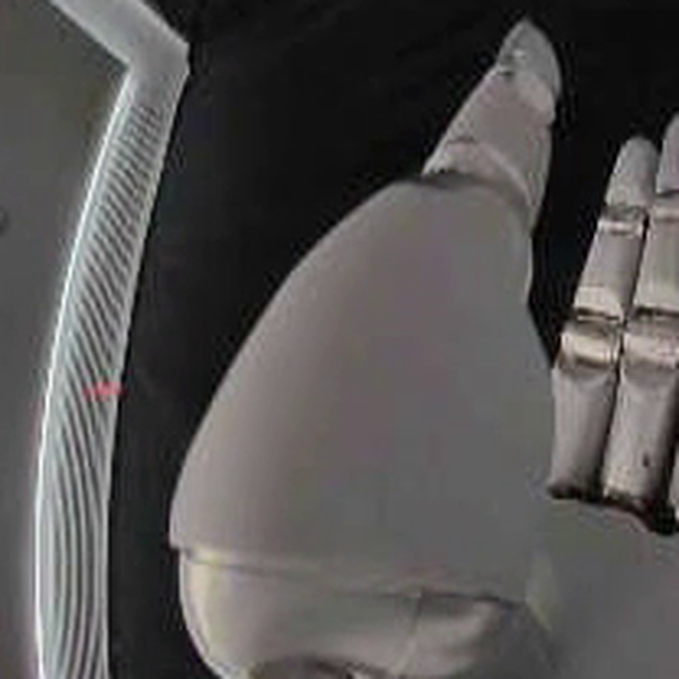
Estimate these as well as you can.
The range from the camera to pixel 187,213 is 1.57 m.
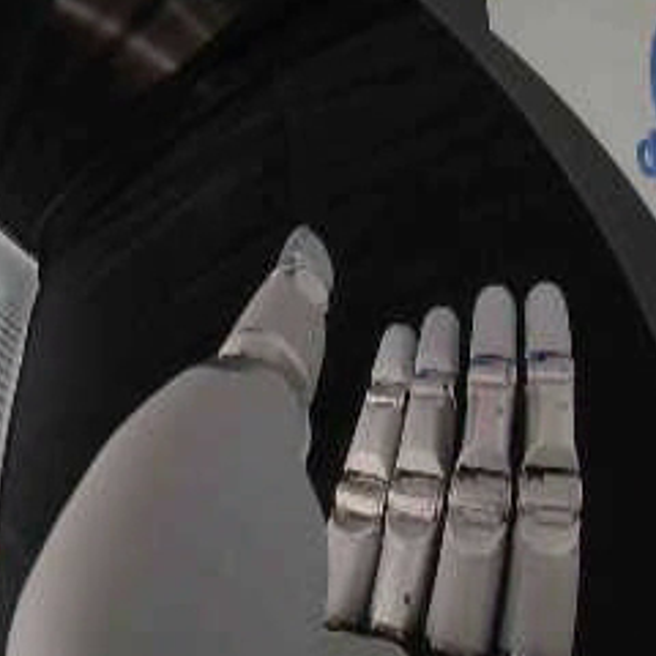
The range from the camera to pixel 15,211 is 1.42 m.
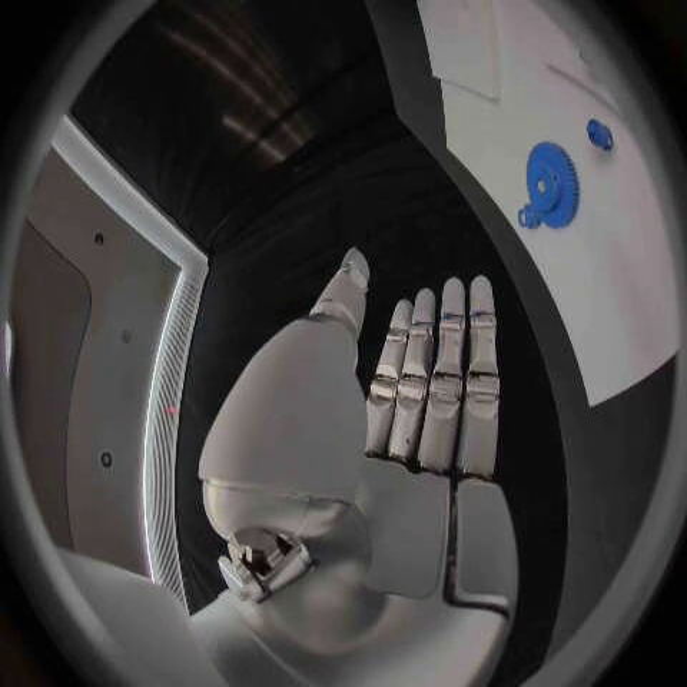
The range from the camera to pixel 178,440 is 1.20 m.
